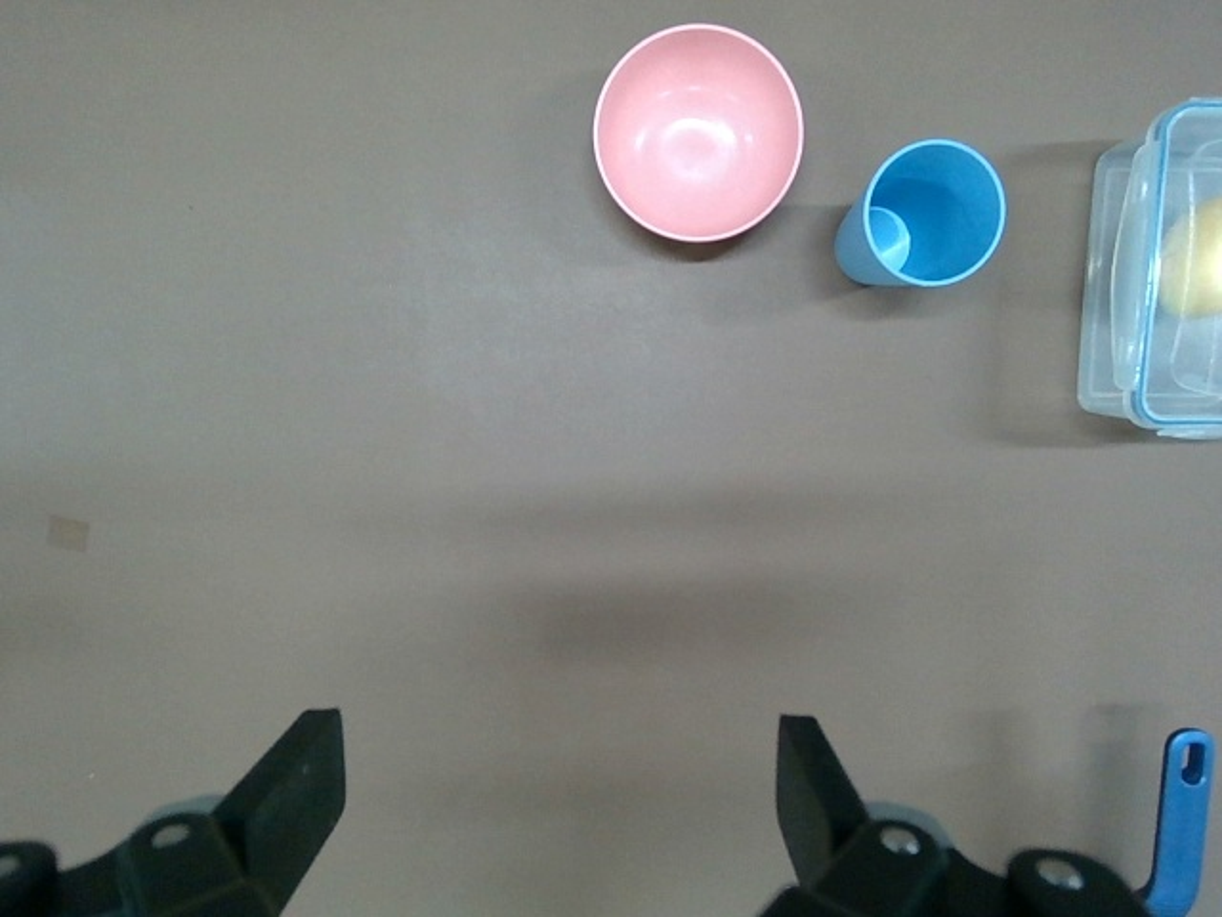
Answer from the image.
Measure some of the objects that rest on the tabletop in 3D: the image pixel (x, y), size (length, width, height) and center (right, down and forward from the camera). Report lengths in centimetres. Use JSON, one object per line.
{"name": "blue cup", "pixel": [932, 213], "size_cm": [8.7, 8.0, 10.4], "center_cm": [18.7, -14.9, 47.8]}
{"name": "pink bowl", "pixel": [699, 128], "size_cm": [13.4, 12.7, 4.7], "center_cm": [5.7, -21.4, 50.1]}

